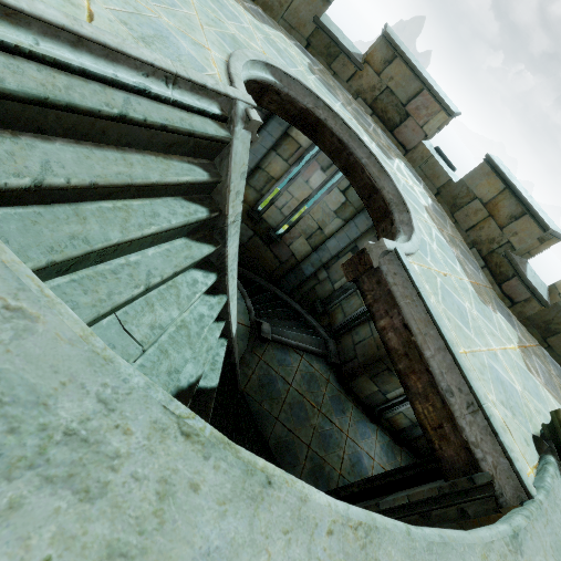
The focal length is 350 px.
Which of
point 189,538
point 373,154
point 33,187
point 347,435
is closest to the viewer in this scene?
point 189,538

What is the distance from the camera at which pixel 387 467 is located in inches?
344

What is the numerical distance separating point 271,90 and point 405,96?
419 cm

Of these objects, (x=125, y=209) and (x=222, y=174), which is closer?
(x=125, y=209)

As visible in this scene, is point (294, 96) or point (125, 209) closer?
point (125, 209)

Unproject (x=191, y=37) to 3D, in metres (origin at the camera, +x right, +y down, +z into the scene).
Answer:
(-0.94, -2.63, 3.79)

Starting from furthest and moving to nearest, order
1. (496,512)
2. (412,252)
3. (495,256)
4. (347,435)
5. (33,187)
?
(347,435) > (495,256) > (412,252) > (496,512) > (33,187)

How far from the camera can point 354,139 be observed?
6.26 metres

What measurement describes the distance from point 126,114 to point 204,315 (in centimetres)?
205

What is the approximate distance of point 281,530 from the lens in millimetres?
1368

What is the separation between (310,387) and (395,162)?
553cm

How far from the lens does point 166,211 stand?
10.4 feet

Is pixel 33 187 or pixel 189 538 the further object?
pixel 33 187

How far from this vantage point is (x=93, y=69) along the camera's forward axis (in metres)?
2.52

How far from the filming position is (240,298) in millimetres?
8697

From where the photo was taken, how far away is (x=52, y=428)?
3.65 ft

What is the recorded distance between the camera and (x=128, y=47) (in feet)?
8.63

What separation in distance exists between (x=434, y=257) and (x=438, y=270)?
0.32 meters

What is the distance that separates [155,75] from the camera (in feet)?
9.35

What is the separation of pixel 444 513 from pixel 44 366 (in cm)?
340

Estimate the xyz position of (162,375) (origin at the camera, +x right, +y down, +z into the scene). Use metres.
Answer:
(-1.02, 0.83, 3.25)

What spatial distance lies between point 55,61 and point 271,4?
6.37 metres

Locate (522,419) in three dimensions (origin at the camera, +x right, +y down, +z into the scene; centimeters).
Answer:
(279, 159, 392)
